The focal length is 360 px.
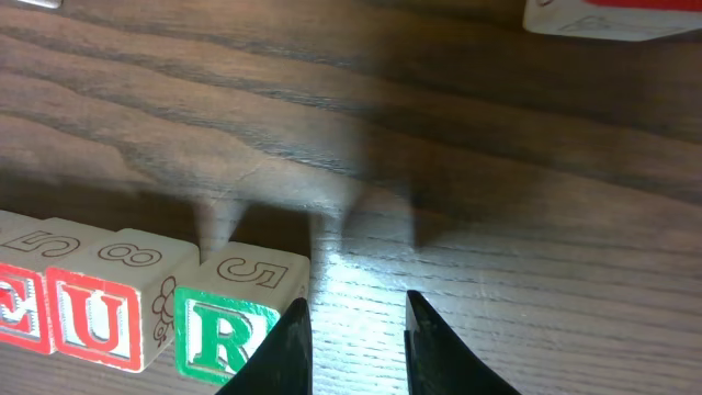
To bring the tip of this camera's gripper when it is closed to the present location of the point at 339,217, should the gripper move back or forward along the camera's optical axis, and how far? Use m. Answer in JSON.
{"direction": "forward", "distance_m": 0.018}

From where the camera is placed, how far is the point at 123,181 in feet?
0.402

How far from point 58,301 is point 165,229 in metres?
0.035

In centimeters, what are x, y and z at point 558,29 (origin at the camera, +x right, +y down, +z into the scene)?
(5.0, -3.9, 8.3)

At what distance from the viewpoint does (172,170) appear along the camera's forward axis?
0.118 m

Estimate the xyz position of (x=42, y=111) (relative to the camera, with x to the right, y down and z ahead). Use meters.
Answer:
(-0.104, -0.029, 0.120)

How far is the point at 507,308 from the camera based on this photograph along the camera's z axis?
0.365ft

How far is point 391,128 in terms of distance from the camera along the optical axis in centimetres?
10.3

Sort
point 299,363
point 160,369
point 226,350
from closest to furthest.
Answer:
1. point 299,363
2. point 226,350
3. point 160,369

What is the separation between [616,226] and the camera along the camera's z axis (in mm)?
99

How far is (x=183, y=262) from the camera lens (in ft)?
0.376

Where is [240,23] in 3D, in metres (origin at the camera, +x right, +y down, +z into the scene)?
(-0.031, -0.049, 0.102)

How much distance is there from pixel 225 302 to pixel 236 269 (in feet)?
0.046

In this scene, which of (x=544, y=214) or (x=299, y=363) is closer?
(x=299, y=363)

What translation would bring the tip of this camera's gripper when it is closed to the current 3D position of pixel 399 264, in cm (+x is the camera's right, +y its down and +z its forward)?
(1.7, -1.3, 1.9)

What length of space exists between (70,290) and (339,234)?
79 mm

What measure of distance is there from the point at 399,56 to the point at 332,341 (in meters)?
0.096

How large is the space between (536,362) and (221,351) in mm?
99

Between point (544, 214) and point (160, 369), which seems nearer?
point (544, 214)

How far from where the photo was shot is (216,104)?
0.109 meters

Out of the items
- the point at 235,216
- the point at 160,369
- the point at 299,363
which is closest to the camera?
the point at 299,363

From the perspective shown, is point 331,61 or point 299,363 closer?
point 299,363

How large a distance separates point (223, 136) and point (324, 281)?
0.057 meters

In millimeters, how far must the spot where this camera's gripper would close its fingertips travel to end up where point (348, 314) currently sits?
28

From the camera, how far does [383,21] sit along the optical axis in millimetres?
95

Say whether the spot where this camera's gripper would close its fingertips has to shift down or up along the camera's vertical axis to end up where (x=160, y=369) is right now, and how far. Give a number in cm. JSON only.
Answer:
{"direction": "down", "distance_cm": 3.6}

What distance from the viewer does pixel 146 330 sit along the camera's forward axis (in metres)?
0.102
